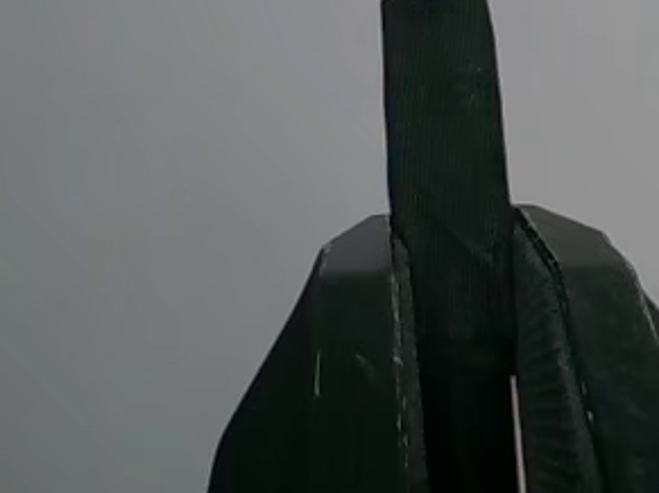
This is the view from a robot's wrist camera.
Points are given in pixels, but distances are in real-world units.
Straight-line distance, point column 10, row 204 to point column 460, row 200: 32.6 inches.
Taking depth into account, point column 338, row 401 and point column 84, row 245 are 31.2 inches apart.
The straight-line distance between point column 555, row 356 and point column 186, row 152 is 27.8 inches.
Between point column 338, row 401 and point column 186, row 152, the nearer to the camera turns out to be point column 338, row 401.
Seen from the camera, point column 10, row 204 lies at a depth of 33.8 inches.
The distance from the camera to point column 84, row 245 is 32.6 inches.
The z-distance from the camera to point column 555, row 356 is 2.8 inches.
From where the picture was taken, point column 460, row 200 is about 3.6 inches away.
